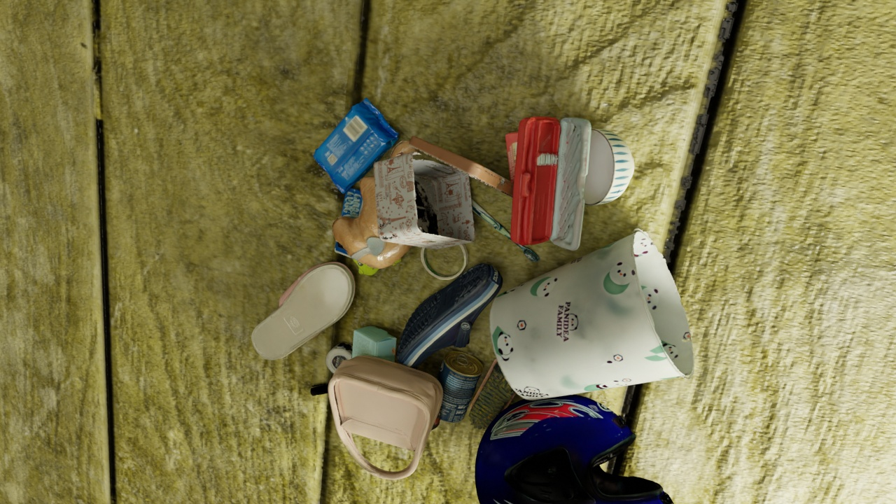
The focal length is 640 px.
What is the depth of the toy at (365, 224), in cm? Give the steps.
Edges: (415, 149), (347, 253)
True size across the line of sight ≈ 21.6 cm
Size in the image = sqrt((415 - 347)^2 + (253 - 149)^2) = 124 px
Depth = focal length * true size / size in the image = 640 * 21.6 / 124 = 111.5 cm
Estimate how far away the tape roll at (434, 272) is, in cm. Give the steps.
Edges: (420, 262), (468, 262)
True size across the line of sight ≈ 8.5 cm
Size in the image = 468 - 420 = 48 px
Depth = focal length * true size / size in the image = 640 * 8.5 / 48 = 113.3 cm
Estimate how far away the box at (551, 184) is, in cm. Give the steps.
Edges: (553, 117), (541, 243)
True size across the line of sight ≈ 19.3 cm
Size in the image = sqrt((553 - 541)^2 + (243 - 117)^2) = 127 px
Depth = focal length * true size / size in the image = 640 * 19.3 / 127 = 97.3 cm
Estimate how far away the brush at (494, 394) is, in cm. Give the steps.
Edges: (504, 376), (474, 426)
True size across the line of sight ≈ 10.6 cm
Size in the image = sqrt((504 - 474)^2 + (426 - 376)^2) = 58 px
Depth = focal length * true size / size in the image = 640 * 10.6 / 58 = 117.0 cm
